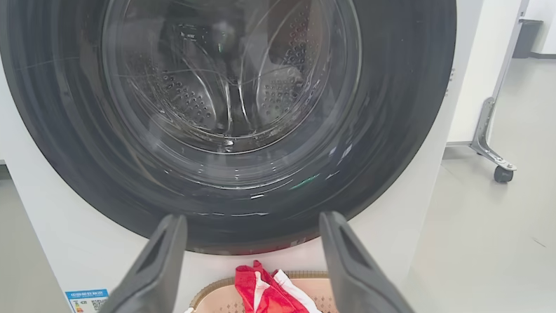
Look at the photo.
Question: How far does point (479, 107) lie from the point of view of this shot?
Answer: 118.2 cm.

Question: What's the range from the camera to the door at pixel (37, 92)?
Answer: 34.4 cm.

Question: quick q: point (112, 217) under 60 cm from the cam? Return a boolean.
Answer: True

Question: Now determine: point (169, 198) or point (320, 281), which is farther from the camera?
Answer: Point (320, 281).

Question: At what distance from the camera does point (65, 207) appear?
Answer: 44.1 cm.

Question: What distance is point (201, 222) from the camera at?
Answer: 43.7 cm.

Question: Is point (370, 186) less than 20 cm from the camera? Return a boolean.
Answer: False

